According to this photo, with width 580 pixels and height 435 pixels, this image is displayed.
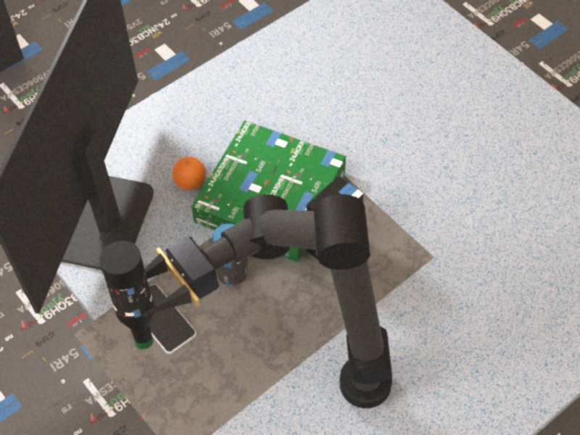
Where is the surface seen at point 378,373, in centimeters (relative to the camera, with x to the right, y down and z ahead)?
(15.3, 26.8, 169.3)

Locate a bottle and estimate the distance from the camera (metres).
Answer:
(128, 288), 1.438 metres

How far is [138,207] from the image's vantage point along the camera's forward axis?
2.042 metres

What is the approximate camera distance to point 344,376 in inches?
70.92

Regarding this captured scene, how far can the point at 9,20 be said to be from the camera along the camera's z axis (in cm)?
306.1

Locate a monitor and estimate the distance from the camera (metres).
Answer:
(72, 157), 1.799 metres

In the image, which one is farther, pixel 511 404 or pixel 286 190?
pixel 286 190

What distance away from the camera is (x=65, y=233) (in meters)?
1.835

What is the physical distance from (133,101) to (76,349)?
863mm

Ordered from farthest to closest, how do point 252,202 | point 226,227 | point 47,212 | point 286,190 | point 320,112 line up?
point 320,112 → point 286,190 → point 226,227 → point 47,212 → point 252,202

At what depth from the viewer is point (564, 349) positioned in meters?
1.863

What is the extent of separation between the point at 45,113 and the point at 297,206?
561 millimetres

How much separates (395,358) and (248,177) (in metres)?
0.475

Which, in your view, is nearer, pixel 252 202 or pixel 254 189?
pixel 252 202

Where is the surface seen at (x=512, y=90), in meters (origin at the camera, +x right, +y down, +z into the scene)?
(0.500, -0.284, 2.211)

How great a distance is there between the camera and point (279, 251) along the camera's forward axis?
158.7cm

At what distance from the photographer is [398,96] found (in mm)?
2208

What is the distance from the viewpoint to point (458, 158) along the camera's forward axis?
6.925 feet

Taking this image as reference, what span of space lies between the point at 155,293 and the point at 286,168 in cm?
37.0
